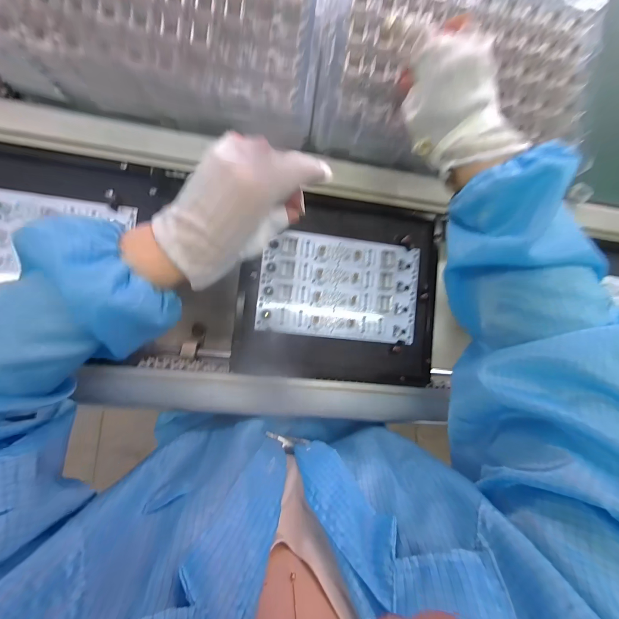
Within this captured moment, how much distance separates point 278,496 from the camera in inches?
9.07

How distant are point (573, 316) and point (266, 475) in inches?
11.38

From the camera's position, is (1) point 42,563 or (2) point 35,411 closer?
(1) point 42,563

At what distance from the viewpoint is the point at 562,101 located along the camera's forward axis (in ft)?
1.104

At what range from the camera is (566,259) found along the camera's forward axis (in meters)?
0.224

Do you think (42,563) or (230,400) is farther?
(230,400)

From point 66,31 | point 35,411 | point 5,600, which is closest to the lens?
point 5,600

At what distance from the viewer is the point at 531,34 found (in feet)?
1.085

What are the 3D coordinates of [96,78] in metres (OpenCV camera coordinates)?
(-0.227, -0.245, 0.291)

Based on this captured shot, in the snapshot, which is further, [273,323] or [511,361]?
[273,323]

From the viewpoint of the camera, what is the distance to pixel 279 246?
354 millimetres

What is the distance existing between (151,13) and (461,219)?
0.379 m

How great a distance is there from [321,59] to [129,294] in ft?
1.051

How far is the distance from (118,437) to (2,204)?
1.005m

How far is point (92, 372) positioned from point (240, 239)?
25.5cm

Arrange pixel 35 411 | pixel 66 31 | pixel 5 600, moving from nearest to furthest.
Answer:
pixel 5 600 < pixel 35 411 < pixel 66 31

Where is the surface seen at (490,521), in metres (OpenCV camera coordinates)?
(0.126, 0.147, 0.190)

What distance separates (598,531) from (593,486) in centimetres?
2.6

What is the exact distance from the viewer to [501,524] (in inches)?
7.35

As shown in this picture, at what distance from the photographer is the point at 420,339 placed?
1.217 feet

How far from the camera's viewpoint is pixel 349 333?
14.32 inches

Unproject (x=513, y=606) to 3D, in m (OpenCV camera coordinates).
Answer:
(0.117, 0.170, 0.157)

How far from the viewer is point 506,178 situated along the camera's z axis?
22.7 cm
